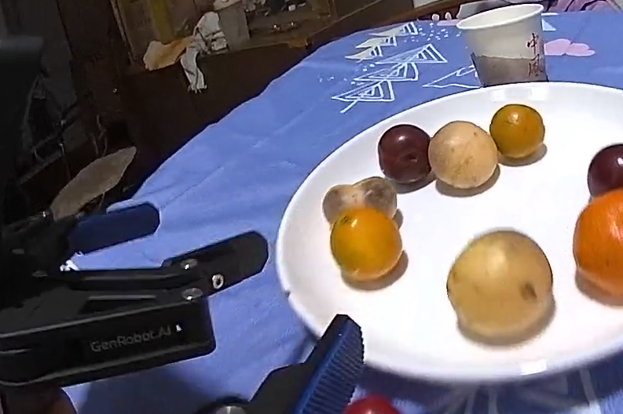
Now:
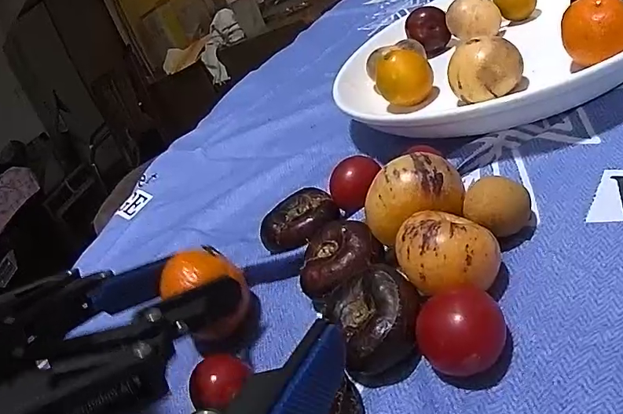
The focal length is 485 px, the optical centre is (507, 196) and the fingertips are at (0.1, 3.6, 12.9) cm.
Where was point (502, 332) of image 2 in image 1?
out of view
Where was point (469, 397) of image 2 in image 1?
out of view
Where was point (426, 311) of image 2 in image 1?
out of view
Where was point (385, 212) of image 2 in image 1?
out of view
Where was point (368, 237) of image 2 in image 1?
out of view
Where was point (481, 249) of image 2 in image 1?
out of view
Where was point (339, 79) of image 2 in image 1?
[287, 219]
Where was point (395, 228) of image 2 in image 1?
out of view
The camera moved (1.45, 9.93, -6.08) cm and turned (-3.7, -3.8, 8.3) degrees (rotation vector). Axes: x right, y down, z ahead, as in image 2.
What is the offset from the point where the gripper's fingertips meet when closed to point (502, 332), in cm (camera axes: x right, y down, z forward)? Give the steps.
Same point in image 1: out of view, so can't triangulate
Estimated depth ~ 15.3 cm
Right of the camera = (x - centre x) * depth / focal length = (502 - 507) * 15.3 / 485 = -0.2 cm
Down from the camera = (y - centre y) * depth / focal length = (332 - 196) * 15.3 / 485 = 4.3 cm
From the fingertips = (right, down, depth) - fingertips = (-0.2, 4.3, 15.3) - (0.1, 3.6, 12.9) = (-0.3, 0.7, 2.4) cm
Between the fingers? no
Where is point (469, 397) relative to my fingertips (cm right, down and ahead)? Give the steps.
Same point in image 1: out of view, so can't triangulate
Estimated depth ~ 15.0 cm
Right of the camera ~ -1.3 cm
Down from the camera ~ 6.6 cm
From the fingertips = (right, down, depth) - fingertips = (-1.3, 6.6, 15.0) - (0.1, 3.6, 12.9) = (-1.4, 3.0, 2.1) cm
Between the fingers? no
